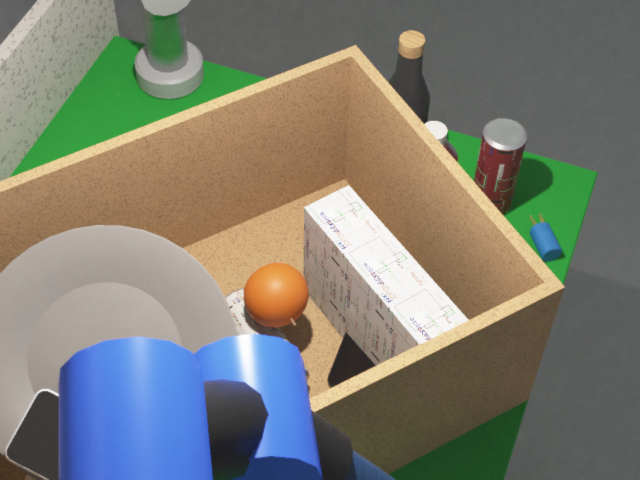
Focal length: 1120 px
How far from the camera would you say the can at (500,161) is (metres)? Reply in plain English.
The can at (500,161) appears at a camera distance of 1.35m.
What's the depth of the box at (370,280) in this frame (metres)? Reply in plain English.
The camera's distance to the box at (370,280) comes out to 1.18m.
Depth to the charger at (544,240), please. (Unit: metres) Reply in plain English.
Seen from the camera, the charger at (544,240) lies at a depth of 1.39m.
how far away is point (395,125) from the camera in this shot
(Unit: metres) Reply in plain English.
Measured from the camera, point (395,125) is 1.27m away.
Distance between point (30,309) and the box at (370,280) please
(Unit: metres) Reply in plain English.
The Euclidean distance from point (30,309) to the box at (370,280) measures 0.35m.
If I'm looking through this camera, how far away is point (375,176) (metres)? Reply in plain English.
Along the camera's viewing axis, point (375,176) is 1.38m out.
